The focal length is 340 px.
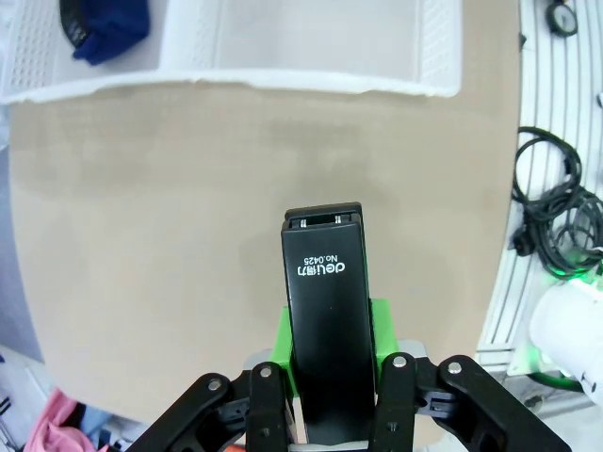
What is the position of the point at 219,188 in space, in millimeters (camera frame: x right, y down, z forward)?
(-80, -41, 316)

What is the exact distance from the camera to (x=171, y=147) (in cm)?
30.9

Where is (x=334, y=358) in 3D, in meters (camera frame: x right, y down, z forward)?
(0.011, 0.043, 0.111)

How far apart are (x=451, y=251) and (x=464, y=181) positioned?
71mm

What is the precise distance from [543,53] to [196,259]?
553 millimetres

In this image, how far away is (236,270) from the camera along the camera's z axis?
1.101ft

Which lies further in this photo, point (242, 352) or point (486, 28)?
point (242, 352)

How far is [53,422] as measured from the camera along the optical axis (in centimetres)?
105.4

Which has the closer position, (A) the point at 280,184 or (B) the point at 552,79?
(A) the point at 280,184

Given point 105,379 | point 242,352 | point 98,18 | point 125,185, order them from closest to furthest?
point 98,18 → point 125,185 → point 242,352 → point 105,379

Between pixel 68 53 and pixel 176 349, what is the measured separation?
371mm

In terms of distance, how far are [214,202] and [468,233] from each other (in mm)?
251

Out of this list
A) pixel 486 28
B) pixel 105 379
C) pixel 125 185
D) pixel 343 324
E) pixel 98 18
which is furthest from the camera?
pixel 105 379

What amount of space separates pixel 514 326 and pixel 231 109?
1.729ft

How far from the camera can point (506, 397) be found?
7.7cm

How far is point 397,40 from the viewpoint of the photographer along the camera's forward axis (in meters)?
0.27

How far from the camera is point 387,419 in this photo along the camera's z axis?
7.7 centimetres

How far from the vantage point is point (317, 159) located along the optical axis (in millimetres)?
304

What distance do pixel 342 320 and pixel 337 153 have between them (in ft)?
0.71

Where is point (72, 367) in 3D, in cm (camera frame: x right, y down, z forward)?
(-34.0, 20.0, 39.3)

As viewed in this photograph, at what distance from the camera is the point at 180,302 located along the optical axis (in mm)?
349

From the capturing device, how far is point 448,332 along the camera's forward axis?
13.34 inches

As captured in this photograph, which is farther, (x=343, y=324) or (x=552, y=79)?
(x=552, y=79)
